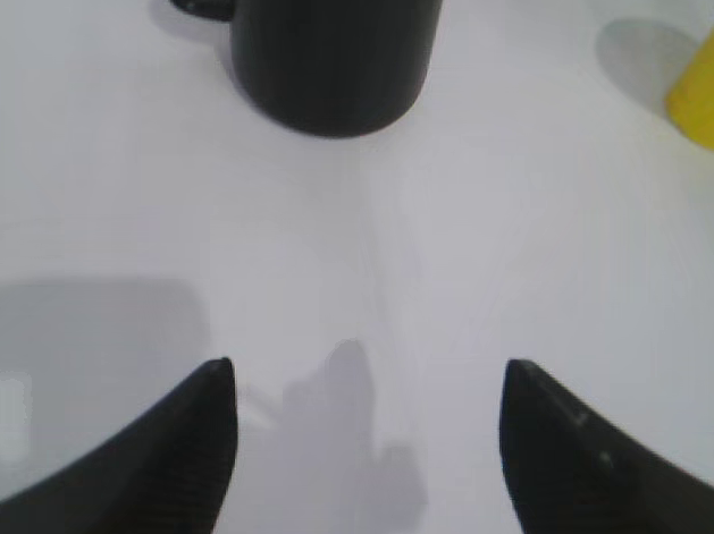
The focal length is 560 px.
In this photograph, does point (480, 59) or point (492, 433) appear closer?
point (492, 433)

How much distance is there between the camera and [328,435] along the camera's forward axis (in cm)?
19.0

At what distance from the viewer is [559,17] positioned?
0.306 metres

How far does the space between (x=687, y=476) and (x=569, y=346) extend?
0.145 m

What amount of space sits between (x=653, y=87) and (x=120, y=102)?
0.859 feet

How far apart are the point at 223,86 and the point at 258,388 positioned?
0.140 metres

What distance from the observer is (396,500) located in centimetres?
18.4

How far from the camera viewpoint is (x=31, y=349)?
19.0cm

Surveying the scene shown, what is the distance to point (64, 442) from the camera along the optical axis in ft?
0.585

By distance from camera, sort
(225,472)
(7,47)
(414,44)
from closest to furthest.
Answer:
(225,472) < (414,44) < (7,47)

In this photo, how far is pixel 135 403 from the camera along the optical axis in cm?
18.6

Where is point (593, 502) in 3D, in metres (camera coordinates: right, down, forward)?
(0.032, 0.032, 0.079)

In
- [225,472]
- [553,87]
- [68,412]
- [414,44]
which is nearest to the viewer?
[225,472]

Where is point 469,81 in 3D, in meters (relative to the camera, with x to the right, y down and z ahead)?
(0.056, -0.092, 0.275)

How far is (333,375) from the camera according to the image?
199 mm

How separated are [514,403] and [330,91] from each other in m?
0.153

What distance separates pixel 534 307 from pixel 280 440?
11.0 centimetres

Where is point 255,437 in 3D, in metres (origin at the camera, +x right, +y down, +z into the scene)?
(-0.033, 0.056, 0.187)

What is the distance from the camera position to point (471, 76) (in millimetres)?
277

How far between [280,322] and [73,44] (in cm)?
16.4

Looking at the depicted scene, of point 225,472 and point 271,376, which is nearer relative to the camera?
point 225,472

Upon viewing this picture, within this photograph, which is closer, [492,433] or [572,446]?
[572,446]

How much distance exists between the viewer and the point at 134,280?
205 mm
